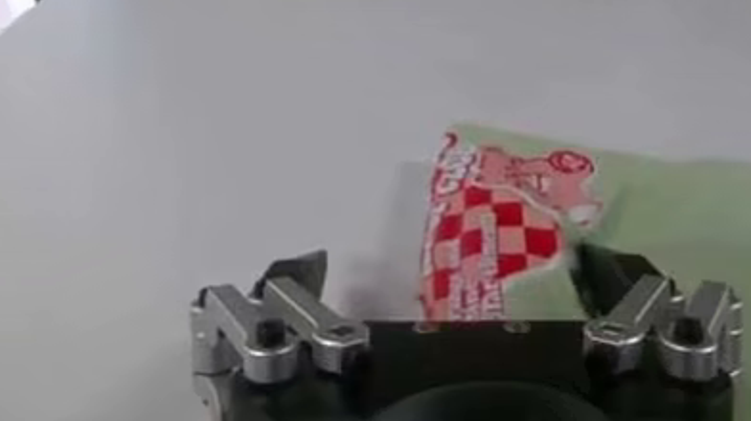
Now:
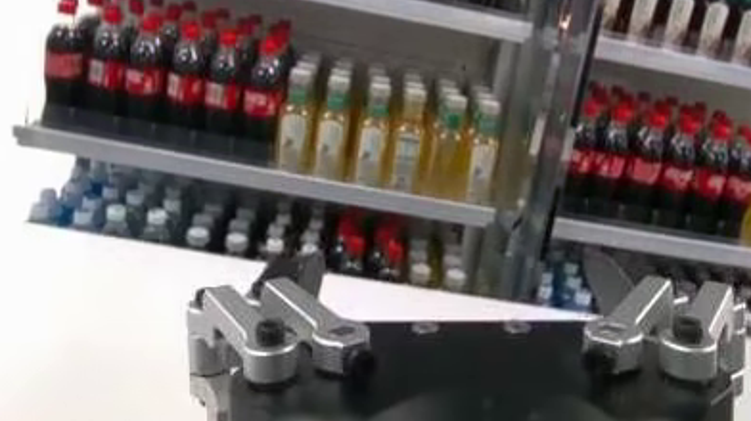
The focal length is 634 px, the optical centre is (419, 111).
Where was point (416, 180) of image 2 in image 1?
out of view
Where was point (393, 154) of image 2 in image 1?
out of view
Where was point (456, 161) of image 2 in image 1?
out of view
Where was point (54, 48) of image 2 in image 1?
out of view
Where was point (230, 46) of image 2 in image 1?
out of view
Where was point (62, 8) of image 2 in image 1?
out of view
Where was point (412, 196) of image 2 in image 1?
out of view
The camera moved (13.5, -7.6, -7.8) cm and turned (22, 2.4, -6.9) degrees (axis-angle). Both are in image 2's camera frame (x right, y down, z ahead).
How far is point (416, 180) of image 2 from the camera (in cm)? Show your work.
Match in image 1: out of view, so can't triangulate
Depth by eye ≈ 122.5 cm
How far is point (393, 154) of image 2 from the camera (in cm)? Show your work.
Match in image 1: out of view, so can't triangulate
Depth by eye ≈ 120.9 cm
